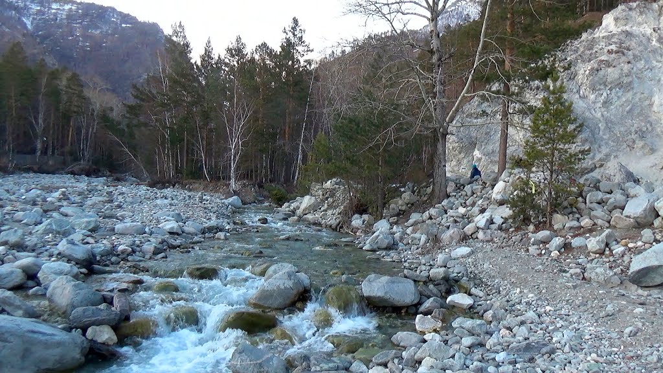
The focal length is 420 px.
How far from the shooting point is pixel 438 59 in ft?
47.4

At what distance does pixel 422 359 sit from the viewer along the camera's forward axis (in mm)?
5738

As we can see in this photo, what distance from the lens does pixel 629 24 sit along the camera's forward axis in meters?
20.3

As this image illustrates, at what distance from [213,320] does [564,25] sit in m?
14.2

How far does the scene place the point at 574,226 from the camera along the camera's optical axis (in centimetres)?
998

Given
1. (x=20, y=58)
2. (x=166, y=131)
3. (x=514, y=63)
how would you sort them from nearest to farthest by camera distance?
1. (x=514, y=63)
2. (x=166, y=131)
3. (x=20, y=58)

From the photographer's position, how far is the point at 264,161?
108 ft

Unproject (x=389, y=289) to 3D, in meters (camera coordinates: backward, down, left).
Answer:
(-8.06, 1.97, -1.11)

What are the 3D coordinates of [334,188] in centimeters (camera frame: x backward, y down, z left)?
(-2055, 11, -14)

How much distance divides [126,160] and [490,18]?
41533mm

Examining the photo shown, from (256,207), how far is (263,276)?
15.1m

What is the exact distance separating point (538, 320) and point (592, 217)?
15.0ft

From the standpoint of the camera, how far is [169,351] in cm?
635

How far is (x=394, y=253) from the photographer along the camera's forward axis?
11.9 meters

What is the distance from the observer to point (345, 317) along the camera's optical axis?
7629mm

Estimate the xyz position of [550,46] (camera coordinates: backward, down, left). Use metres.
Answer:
(-13.18, -4.37, -6.84)

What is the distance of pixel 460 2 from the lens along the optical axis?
14539 mm

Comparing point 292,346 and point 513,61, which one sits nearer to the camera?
point 292,346

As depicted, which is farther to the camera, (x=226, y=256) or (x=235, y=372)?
(x=226, y=256)

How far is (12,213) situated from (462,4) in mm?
16665

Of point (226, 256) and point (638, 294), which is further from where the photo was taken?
point (226, 256)

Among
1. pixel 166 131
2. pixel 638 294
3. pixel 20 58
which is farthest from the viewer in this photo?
pixel 20 58

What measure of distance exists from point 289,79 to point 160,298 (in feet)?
81.2
